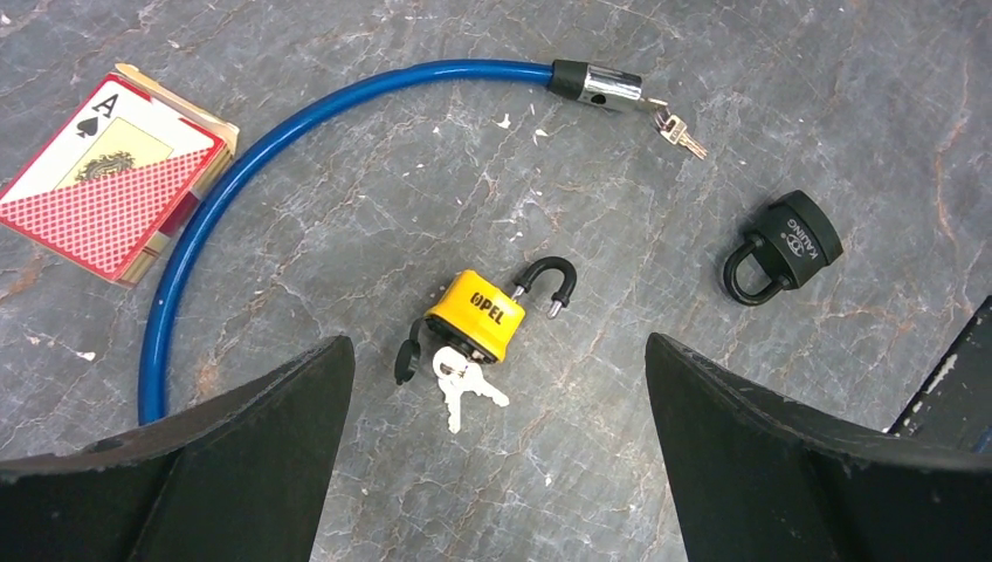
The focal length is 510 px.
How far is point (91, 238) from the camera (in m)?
0.245
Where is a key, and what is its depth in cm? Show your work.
Location: (673, 129)
Edges: (656, 112), (702, 158)
Size in pixels = sqrt((702 - 656)^2 + (158 - 112)^2) = 65 px
Real size: about 4.8 cm
Depth = focal length * real size / size in pixels = 510 * 4.8 / 65 = 37.7 cm
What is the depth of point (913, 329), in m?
0.395
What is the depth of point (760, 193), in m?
0.378
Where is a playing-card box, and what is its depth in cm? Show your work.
Location: (104, 193)
Edges: (58, 252), (177, 96)
Size in pixels = sqrt((177 - 58)^2 + (252 - 96)^2) = 196 px
Real size: about 9.6 cm
Depth = focal length * real size / size in pixels = 510 * 9.6 / 196 = 25.0 cm
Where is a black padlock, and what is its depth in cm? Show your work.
Location: (793, 240)
Edges: (727, 289), (825, 215)
Size in pixels = sqrt((825 - 727)^2 + (289 - 215)^2) = 123 px
Real size: about 8.8 cm
Depth = focal length * real size / size in pixels = 510 * 8.8 / 123 = 36.5 cm
